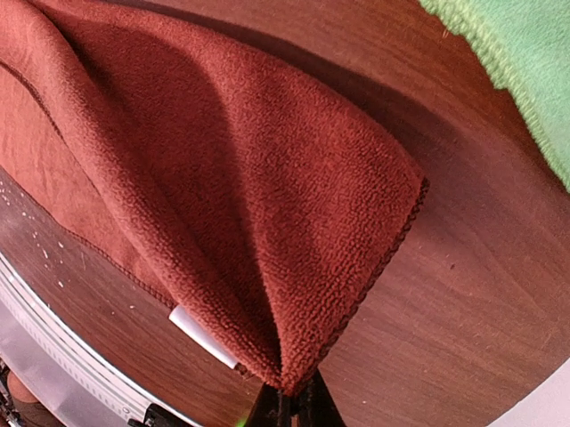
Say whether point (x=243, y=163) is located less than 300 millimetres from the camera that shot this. yes
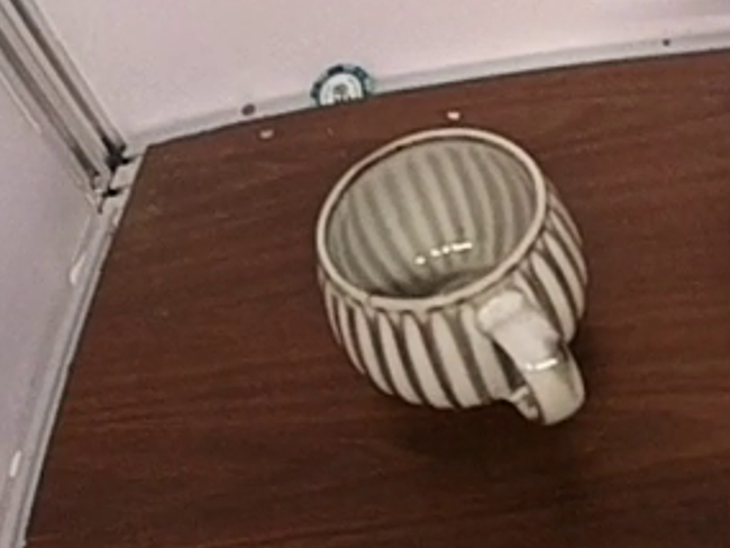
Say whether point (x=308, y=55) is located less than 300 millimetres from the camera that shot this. no
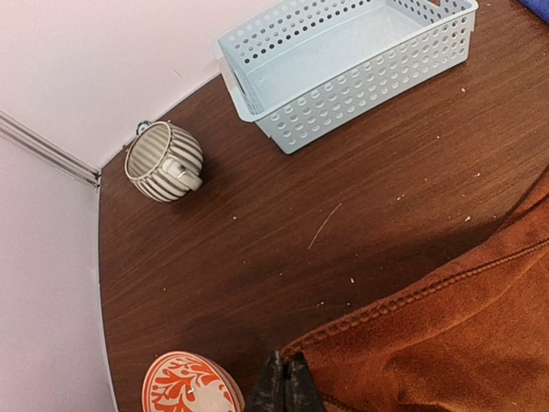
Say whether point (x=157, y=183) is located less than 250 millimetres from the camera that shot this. no
